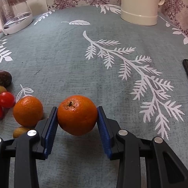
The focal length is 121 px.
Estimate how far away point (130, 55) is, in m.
0.202
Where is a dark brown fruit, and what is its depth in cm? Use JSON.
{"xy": [1, 78], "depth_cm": 18.2}
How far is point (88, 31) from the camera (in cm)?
28.6
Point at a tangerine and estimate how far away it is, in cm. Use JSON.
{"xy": [77, 115], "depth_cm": 9.9}
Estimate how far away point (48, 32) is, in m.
0.327
